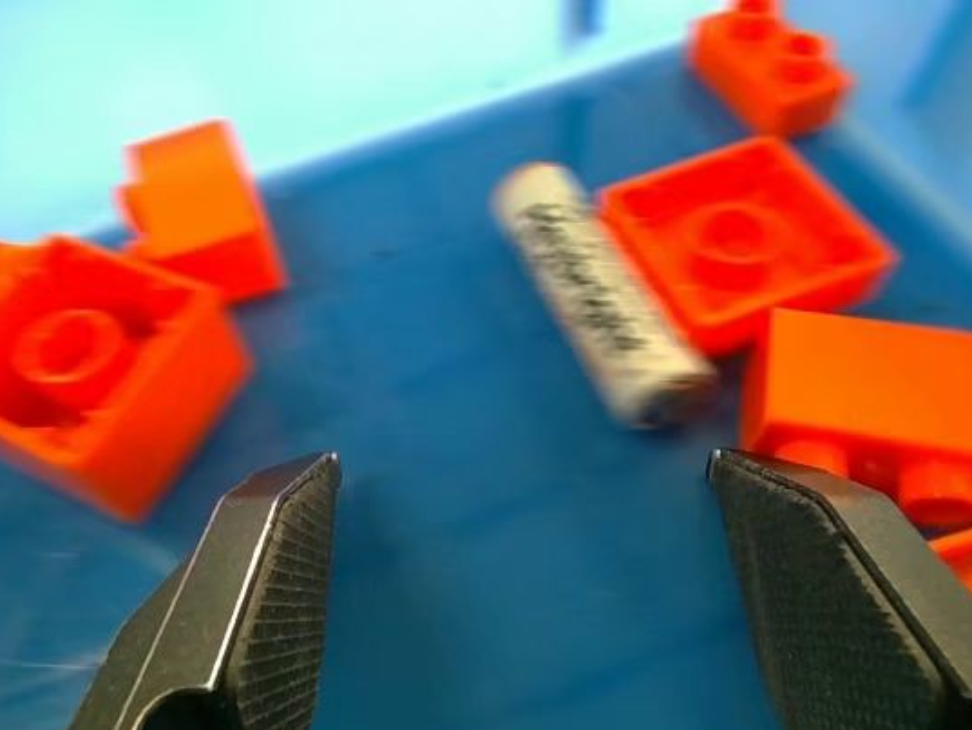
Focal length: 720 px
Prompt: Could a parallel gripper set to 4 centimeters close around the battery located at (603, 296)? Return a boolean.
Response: true

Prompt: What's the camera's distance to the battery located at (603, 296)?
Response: 11.1 centimeters

